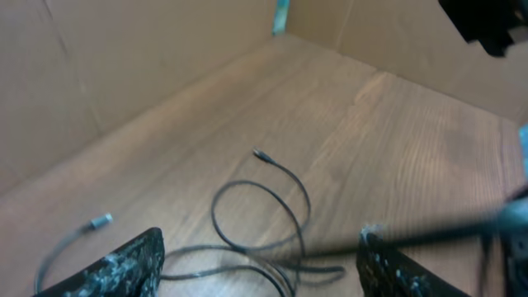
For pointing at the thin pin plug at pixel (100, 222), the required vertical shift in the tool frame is down.
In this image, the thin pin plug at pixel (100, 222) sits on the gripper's left.
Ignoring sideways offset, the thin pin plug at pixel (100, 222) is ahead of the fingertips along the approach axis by 25 cm.
